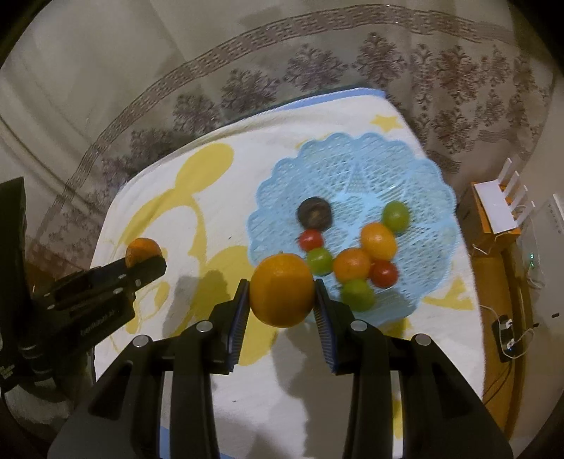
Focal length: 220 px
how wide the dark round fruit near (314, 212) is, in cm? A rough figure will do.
4 cm

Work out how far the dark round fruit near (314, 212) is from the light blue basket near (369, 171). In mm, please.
91 mm

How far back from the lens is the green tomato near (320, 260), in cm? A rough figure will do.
21 cm

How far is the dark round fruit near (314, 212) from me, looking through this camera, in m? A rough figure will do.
0.24 m

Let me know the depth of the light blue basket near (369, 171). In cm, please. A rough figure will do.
25 cm

